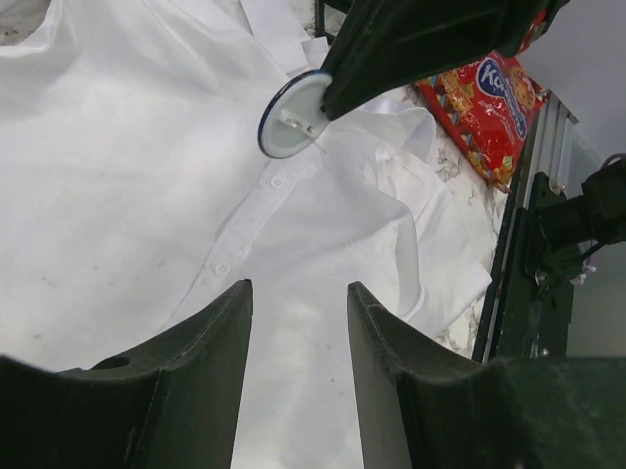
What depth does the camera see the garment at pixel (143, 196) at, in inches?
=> 11.6 inches
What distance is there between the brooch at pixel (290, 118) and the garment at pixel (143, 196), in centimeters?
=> 18.0 centimeters
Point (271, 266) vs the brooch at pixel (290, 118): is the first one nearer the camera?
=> Nope
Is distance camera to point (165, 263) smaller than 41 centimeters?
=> Yep
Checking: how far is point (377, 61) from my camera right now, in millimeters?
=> 160 millimeters
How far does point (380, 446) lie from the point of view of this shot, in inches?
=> 2.8 inches
